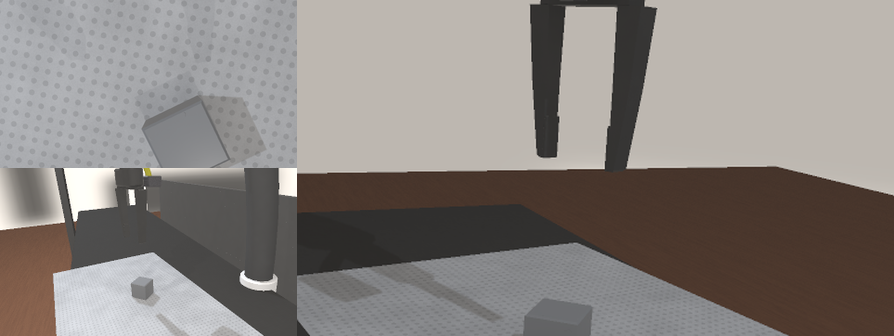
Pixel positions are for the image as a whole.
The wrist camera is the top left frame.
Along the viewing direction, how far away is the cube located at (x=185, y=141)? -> Its depth is about 222 millimeters.
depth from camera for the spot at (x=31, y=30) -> 267 millimeters, roughly.
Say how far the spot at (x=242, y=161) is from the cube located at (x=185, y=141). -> Best guess: 64 millimeters.
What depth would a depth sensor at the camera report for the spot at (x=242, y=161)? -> Around 262 millimeters.
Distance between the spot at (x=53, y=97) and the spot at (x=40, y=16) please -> Around 58 millimeters.
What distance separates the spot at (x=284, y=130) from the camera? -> That's 259 millimeters.
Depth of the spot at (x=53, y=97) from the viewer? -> Roughly 268 millimeters from the viewpoint.
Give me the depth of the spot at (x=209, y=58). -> About 260 millimeters.
